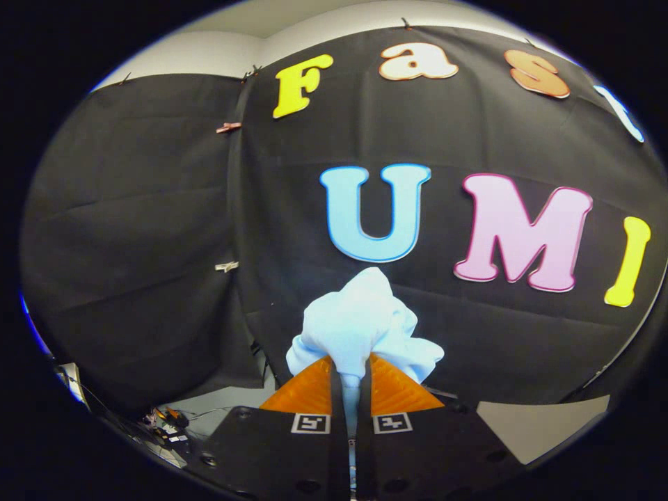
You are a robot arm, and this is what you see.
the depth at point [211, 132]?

About 807mm.

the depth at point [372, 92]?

About 531mm.

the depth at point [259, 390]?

About 1151mm.

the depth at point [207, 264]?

About 912mm.

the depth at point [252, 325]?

About 1067mm.

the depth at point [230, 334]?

About 1063mm.

